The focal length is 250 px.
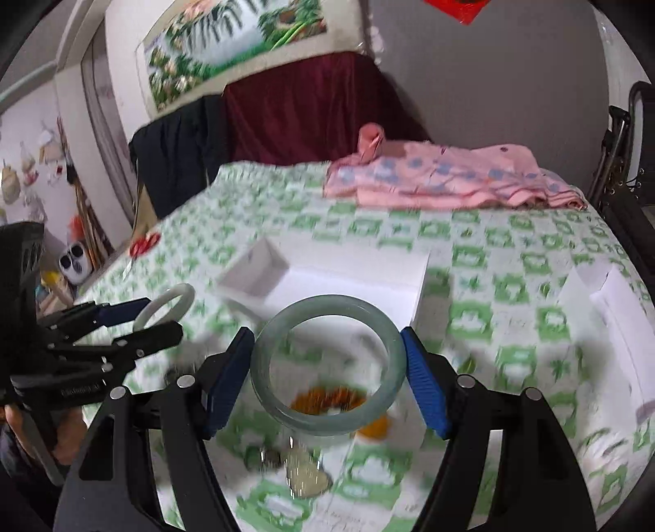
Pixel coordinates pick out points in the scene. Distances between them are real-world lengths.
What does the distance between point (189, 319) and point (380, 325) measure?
0.238 metres

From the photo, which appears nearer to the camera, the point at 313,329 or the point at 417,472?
the point at 417,472

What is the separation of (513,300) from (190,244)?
0.480m

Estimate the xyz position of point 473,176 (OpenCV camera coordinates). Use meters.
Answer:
(0.272, -0.169, 0.383)

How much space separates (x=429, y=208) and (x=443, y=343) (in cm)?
22.9

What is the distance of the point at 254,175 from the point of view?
61.3cm

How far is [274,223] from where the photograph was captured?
395mm

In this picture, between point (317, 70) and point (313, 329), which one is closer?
point (313, 329)

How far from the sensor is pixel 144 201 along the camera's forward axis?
0.887 meters

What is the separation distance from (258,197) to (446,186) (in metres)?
0.366

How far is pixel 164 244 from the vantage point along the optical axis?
0.431 metres

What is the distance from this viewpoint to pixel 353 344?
0.178 m

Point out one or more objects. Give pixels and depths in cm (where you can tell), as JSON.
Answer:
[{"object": "open white box", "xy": [348, 282], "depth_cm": 26.4}, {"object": "green-and-white tablecloth", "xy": [511, 262], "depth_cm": 23.9}, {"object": "darker ring", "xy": [328, 364]}]

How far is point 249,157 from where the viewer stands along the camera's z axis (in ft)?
2.219

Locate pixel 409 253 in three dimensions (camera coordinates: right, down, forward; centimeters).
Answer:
(7.6, -1.3, 21.7)

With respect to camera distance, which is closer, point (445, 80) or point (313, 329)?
point (313, 329)

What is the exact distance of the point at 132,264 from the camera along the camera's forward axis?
0.397m

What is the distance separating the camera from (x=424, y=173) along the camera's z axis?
0.417 meters
